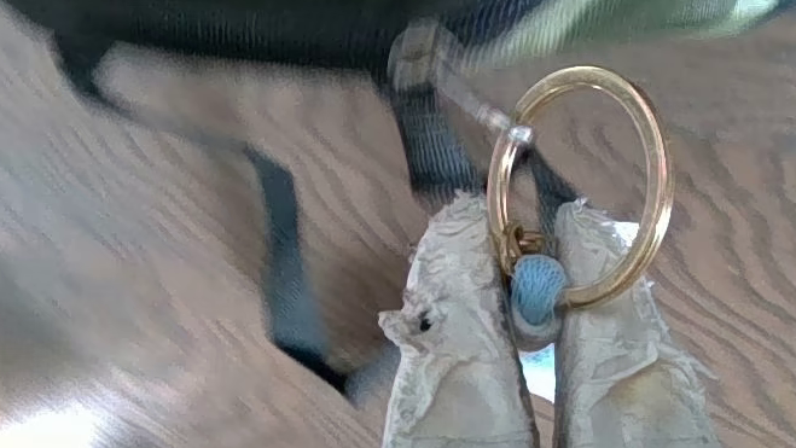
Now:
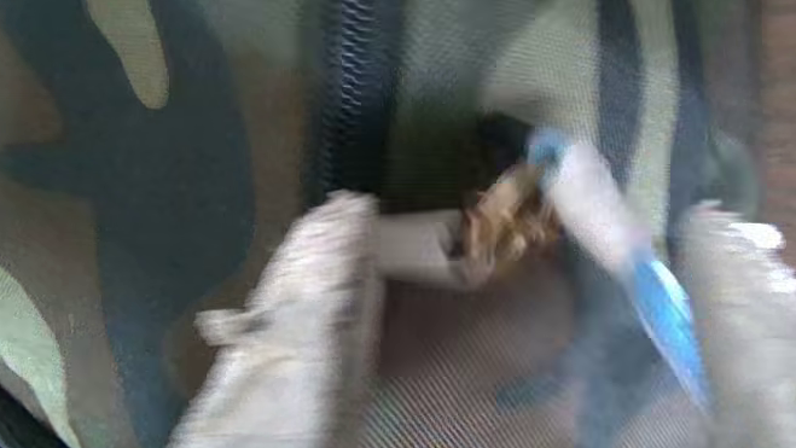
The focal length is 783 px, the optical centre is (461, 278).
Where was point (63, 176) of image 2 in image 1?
out of view
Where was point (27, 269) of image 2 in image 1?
out of view
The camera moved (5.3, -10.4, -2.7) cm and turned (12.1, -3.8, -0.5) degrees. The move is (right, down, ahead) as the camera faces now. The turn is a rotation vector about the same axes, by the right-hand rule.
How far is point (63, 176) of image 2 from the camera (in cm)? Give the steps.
In image 1: out of view, so can't triangulate
Depth by eye ≈ 20.8 cm
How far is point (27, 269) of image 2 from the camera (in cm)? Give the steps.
In image 1: out of view, so can't triangulate
Depth by eye ≈ 21.8 cm
